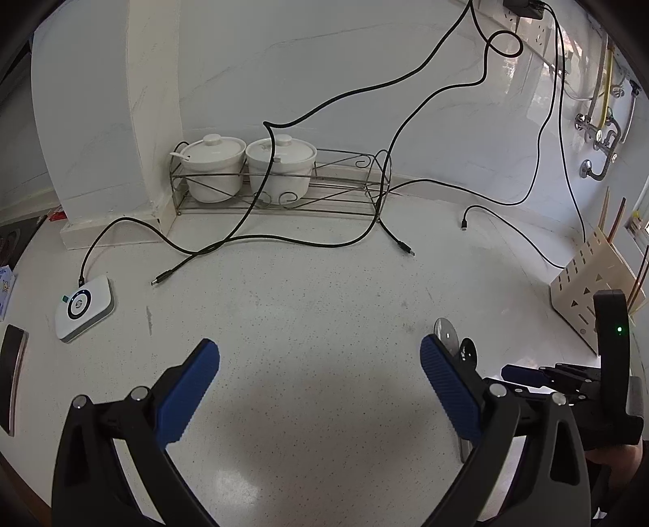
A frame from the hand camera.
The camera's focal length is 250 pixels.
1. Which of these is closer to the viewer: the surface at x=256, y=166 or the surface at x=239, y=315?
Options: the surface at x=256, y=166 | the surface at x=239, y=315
the surface at x=239, y=315
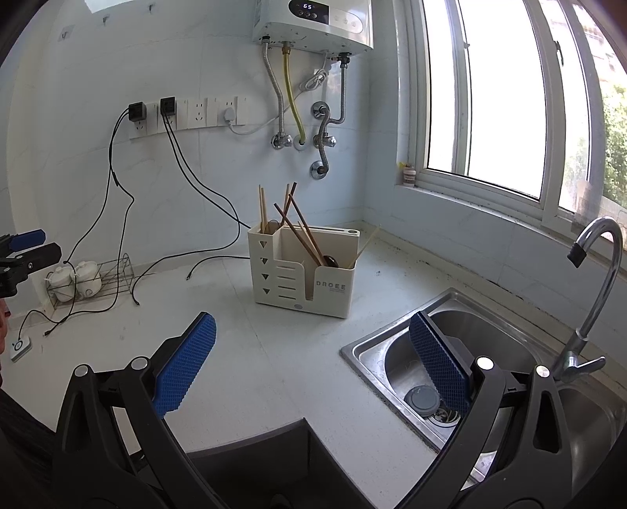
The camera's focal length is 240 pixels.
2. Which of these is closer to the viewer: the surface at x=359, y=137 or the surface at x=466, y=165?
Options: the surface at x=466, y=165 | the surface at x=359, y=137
the surface at x=466, y=165
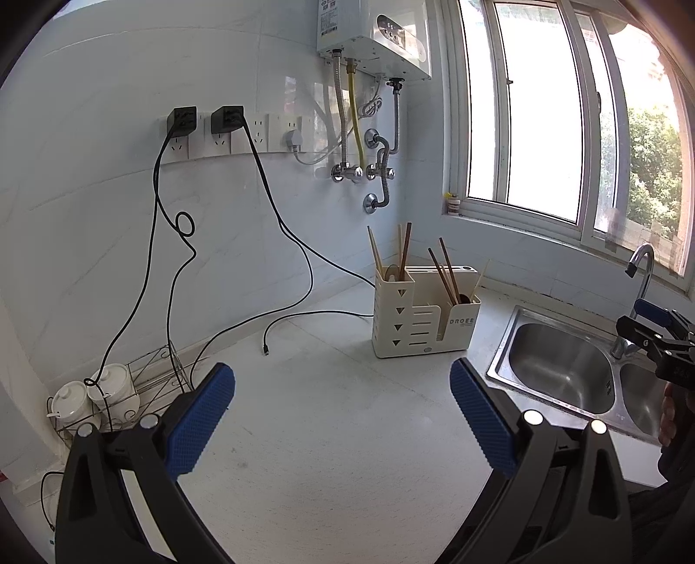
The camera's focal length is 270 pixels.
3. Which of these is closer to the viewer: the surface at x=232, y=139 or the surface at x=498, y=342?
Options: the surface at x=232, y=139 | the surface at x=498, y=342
the surface at x=232, y=139
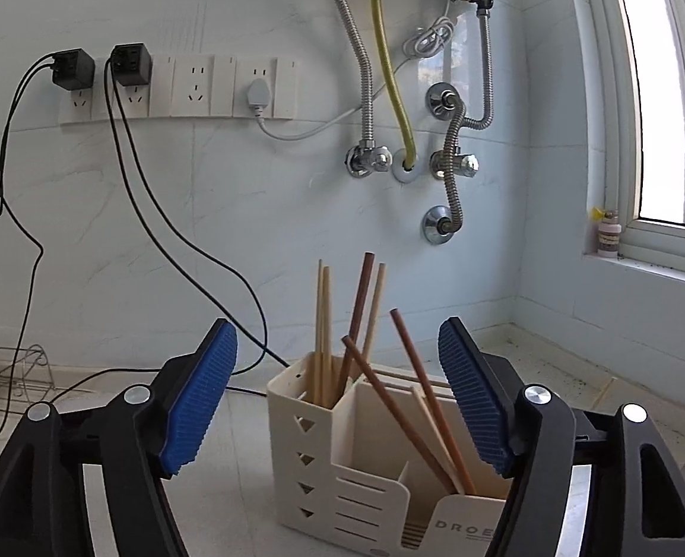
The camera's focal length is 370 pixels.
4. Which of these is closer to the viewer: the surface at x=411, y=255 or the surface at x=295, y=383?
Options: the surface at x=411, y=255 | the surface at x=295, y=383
the surface at x=295, y=383
